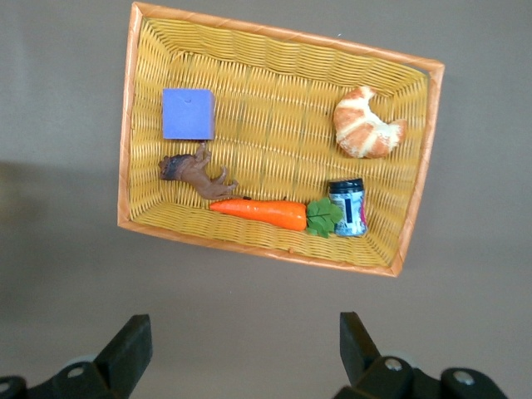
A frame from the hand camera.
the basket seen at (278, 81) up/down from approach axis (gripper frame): 195 mm up
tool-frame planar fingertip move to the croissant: 140 mm right / 113 mm up
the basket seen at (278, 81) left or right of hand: right
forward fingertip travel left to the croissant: 270 mm
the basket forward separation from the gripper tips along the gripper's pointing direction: 317 mm
